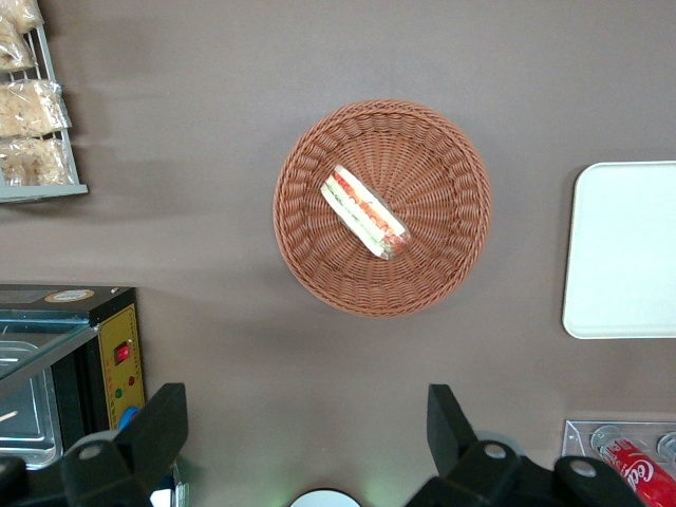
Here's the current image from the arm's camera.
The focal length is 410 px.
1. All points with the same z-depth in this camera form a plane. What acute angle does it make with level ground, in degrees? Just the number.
11
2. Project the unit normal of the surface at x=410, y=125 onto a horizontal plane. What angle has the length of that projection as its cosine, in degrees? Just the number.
28
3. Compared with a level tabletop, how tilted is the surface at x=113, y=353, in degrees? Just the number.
89
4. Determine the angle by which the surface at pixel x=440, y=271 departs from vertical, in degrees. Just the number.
41
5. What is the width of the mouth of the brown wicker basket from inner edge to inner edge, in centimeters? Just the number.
27.5
